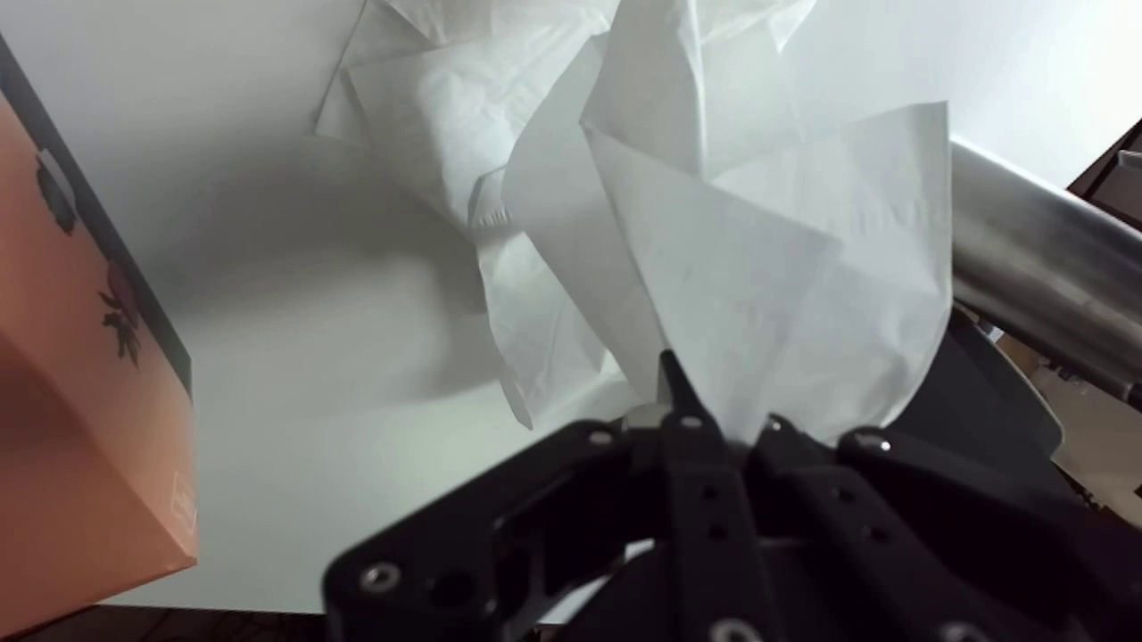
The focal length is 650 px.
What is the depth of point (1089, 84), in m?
0.508
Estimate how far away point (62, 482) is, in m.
0.200
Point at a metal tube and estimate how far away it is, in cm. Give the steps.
Location: (1045, 252)
Opposite edges: (1013, 334), (1088, 204)
Size in pixels = √((1088 - 1013)² + (334 - 204)²) = 150 px
Actual size ≈ 9.1 cm
Distance = focal length × actual size / size in pixels = 650 × 9.1 / 150 = 39.4 cm
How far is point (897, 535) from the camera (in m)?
0.089
